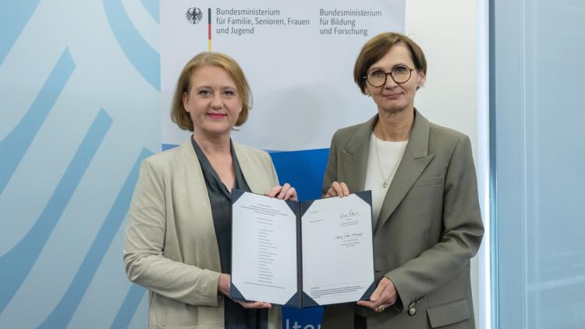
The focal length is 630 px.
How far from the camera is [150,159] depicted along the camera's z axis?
8.25 feet

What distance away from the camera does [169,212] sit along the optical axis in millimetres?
2432

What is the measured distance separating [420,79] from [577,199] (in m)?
1.15

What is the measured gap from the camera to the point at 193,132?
9.55 feet

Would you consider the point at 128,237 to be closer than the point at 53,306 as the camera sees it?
Yes

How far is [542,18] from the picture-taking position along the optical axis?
340 cm

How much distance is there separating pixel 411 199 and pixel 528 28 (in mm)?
1579

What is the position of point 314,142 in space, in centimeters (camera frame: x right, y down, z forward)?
(11, -11, 324)

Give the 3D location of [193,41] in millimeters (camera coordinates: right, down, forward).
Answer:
(-498, -615, 3172)

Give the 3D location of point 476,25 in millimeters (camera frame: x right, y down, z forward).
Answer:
(1041, -786, 3578)

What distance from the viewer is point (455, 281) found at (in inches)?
98.6

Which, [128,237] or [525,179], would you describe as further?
[525,179]

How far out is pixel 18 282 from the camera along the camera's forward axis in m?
3.29

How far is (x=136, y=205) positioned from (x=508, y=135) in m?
2.18

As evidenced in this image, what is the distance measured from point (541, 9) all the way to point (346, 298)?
2.05m

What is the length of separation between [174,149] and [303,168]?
0.83 m

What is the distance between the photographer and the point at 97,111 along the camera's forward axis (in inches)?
131

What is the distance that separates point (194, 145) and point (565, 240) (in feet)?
6.45

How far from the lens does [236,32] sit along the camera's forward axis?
3.18m

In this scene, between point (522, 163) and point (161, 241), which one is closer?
point (161, 241)

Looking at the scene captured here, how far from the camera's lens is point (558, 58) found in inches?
129
